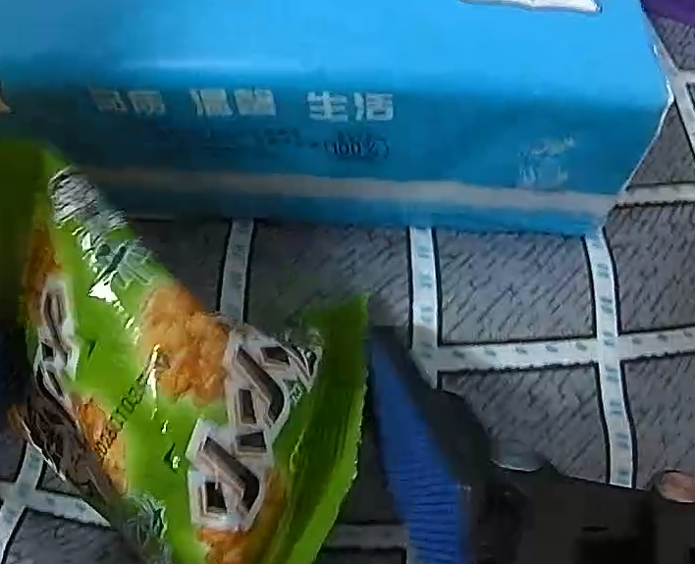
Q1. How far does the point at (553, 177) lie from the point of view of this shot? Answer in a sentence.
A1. The point at (553, 177) appears at a camera distance of 4.4 in.

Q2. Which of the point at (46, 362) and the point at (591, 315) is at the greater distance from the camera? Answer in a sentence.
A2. Between the point at (591, 315) and the point at (46, 362), the one that lies farther from the camera is the point at (591, 315).

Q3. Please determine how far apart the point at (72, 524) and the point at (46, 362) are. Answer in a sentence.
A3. The distance from the point at (72, 524) to the point at (46, 362) is 1.6 in.

